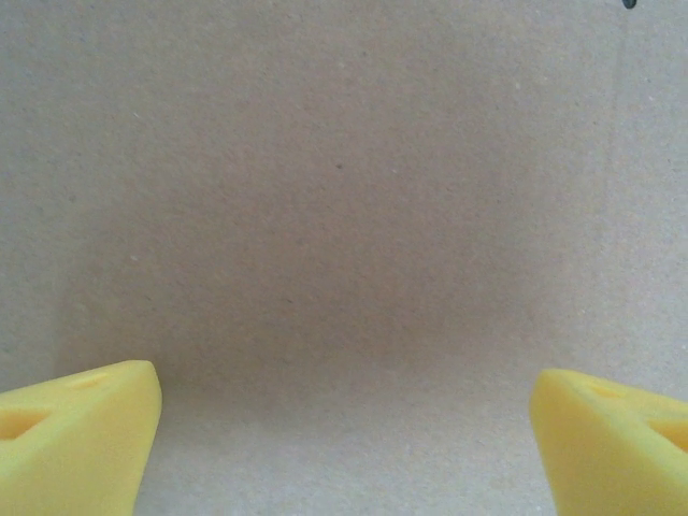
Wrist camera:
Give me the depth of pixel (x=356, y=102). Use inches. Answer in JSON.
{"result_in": 4.2}
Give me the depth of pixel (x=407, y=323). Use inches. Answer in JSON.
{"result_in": 4.4}
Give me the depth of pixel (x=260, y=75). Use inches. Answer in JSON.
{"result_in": 3.9}
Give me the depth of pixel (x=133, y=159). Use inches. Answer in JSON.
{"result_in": 3.8}
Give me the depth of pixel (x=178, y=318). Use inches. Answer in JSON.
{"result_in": 3.9}
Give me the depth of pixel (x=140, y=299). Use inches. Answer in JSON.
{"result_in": 3.8}
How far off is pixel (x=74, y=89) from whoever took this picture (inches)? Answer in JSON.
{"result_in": 3.6}
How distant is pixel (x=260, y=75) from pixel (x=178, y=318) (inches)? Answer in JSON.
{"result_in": 2.4}
